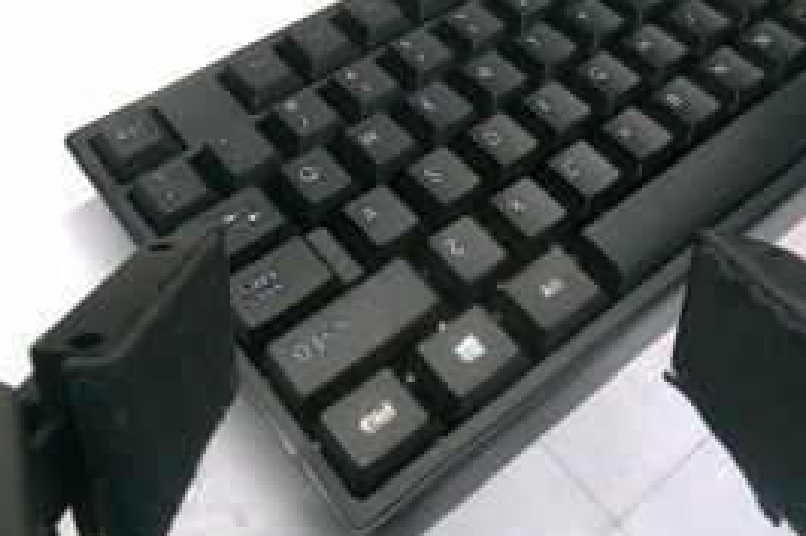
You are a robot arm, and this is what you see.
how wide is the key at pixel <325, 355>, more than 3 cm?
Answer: no
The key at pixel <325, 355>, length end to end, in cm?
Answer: 4
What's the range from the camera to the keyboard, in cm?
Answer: 17
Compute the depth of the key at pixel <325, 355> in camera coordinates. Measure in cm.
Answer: 13
